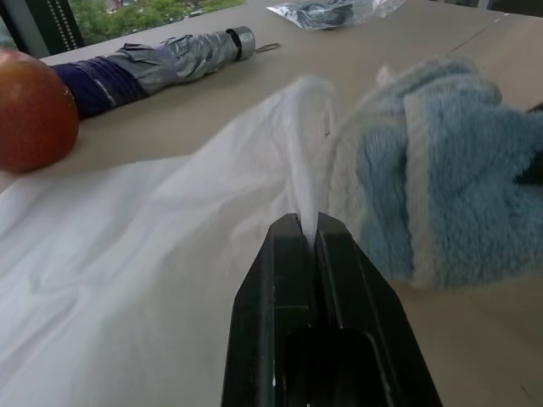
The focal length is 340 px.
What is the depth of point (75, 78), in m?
0.291
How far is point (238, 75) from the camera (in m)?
0.377
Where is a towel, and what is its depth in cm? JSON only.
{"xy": [433, 195], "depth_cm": 11.1}
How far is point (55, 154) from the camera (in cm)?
25.5
